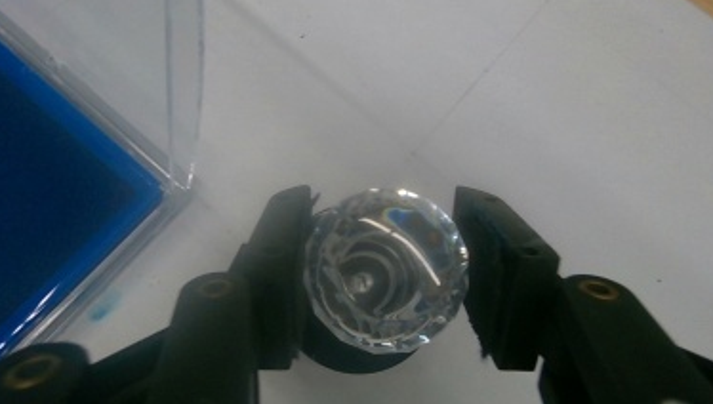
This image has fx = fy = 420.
> How much distance separates the camera from the point at (130,195)?
(A) 33 cm
(B) 21 cm
(C) 14 cm
C
> Which is the far one, the point at (294,134) or the point at (407,340)?
(A) the point at (294,134)
(B) the point at (407,340)
A
> Work out how far the point at (33,111) is from the camera's viewpoint.
(A) 27 cm
(B) 14 cm
B
> How far does the point at (422,294) lie from the point of view of this shot?
(A) 9 cm
(B) 15 cm
A
